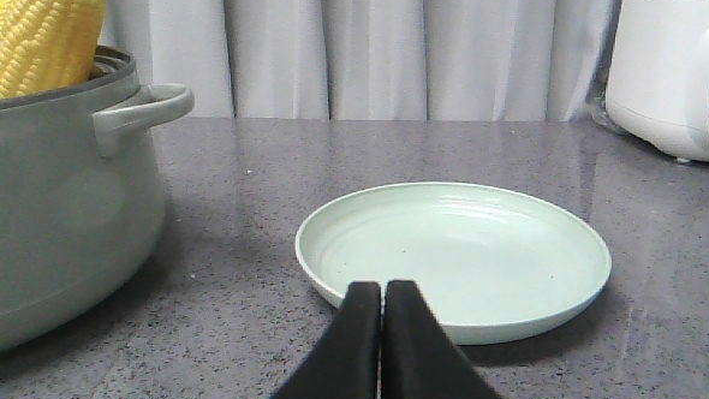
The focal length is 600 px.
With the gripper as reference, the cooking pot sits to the left.
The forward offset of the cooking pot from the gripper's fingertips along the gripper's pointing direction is 18.5 cm.
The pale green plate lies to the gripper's right.
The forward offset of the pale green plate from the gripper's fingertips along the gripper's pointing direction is 24.9 cm.
